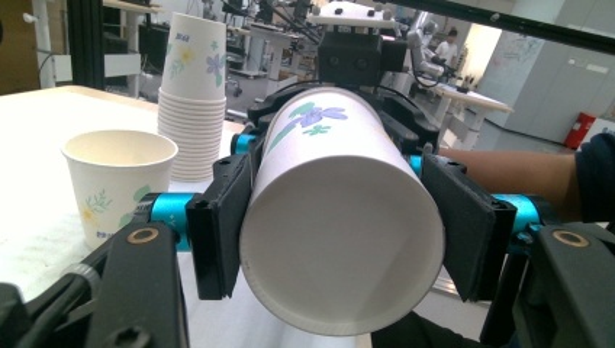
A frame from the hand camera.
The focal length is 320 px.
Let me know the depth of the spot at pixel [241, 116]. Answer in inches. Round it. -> 110 in
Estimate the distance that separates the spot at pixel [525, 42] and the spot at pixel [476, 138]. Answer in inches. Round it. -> 83 in
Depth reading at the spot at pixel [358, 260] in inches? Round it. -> 3 in
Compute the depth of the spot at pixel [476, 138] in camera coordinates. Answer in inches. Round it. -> 107 in
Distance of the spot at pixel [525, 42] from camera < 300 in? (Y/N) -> Y
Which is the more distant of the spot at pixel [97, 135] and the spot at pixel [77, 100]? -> the spot at pixel [77, 100]
